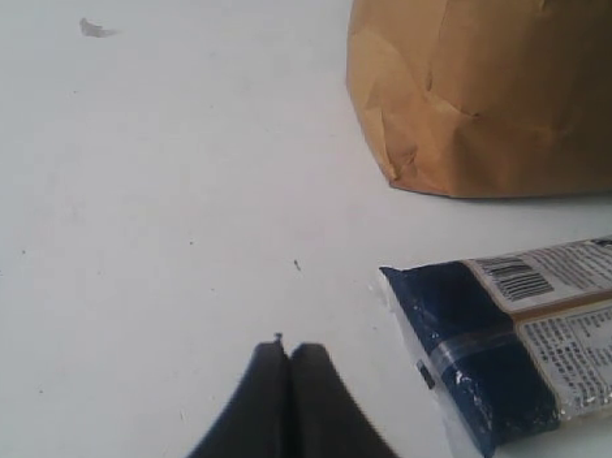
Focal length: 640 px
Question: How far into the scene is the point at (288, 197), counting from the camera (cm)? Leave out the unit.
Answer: 36.6

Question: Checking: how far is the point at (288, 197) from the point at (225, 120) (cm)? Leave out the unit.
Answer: 8.5

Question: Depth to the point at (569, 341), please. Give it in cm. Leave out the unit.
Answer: 27.1

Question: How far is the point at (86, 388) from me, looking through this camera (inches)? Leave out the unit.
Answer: 10.3

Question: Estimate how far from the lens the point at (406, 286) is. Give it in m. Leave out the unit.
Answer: 0.293

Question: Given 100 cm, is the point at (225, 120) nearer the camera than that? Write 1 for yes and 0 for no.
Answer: 1

